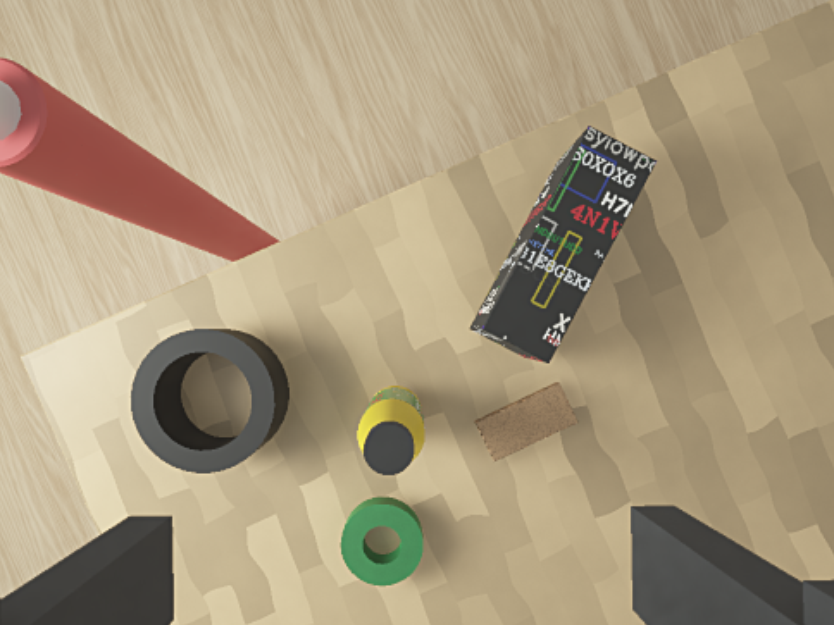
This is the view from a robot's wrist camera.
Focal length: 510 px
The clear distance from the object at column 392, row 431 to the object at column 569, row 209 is 7 centimetres.
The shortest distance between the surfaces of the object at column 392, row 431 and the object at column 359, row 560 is 5 centimetres.
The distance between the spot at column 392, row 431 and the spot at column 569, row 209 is 20 centimetres.
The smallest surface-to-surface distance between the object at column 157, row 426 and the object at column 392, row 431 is 7 centimetres.
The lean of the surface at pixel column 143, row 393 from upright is 89 degrees.
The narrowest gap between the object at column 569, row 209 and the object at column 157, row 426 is 16 centimetres.
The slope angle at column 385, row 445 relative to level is 0 degrees.
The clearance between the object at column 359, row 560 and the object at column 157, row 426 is 9 centimetres.
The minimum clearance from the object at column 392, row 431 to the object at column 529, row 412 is 4 centimetres.
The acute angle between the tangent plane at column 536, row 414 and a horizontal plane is 0 degrees.
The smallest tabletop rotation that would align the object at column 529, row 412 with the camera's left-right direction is 26 degrees.
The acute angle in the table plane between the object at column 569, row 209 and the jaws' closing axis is 61 degrees.
